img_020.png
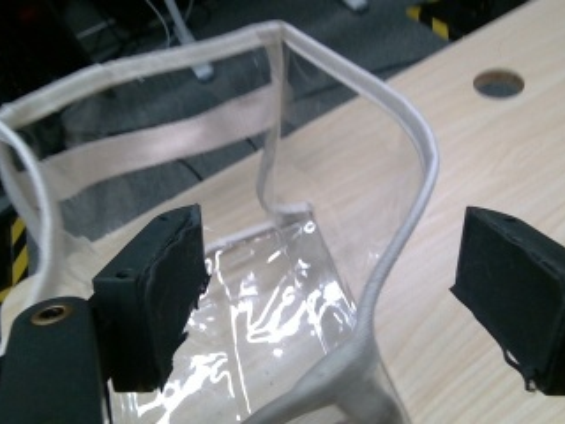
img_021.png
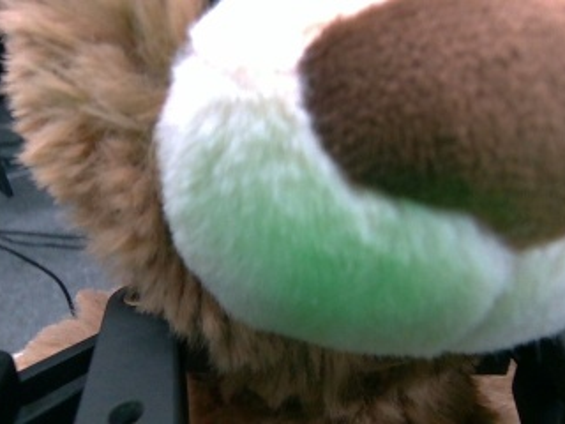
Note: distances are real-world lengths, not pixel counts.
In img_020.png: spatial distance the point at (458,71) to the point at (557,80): 3.9 in
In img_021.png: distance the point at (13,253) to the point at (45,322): 14.1 in
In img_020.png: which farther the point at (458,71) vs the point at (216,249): the point at (458,71)
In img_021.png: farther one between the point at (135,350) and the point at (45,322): the point at (45,322)
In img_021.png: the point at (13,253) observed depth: 53.8 in
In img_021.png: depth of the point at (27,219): 59.7 in
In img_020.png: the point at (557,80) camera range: 15.2 in
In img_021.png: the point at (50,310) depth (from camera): 47.3 in
